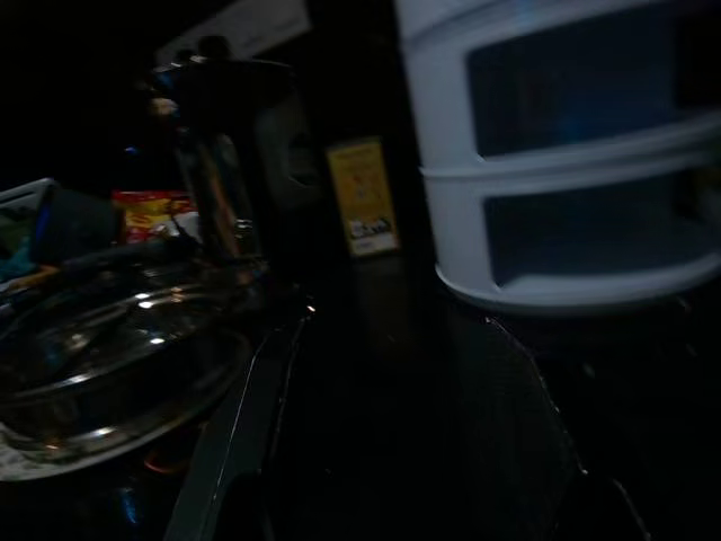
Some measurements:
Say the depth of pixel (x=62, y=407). Approximately 28.3 cm
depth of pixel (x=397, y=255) Approximately 58.3 cm
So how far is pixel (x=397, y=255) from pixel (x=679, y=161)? Approximately 32.9 cm
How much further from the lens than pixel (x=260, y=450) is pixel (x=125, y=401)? Approximately 22.6 cm
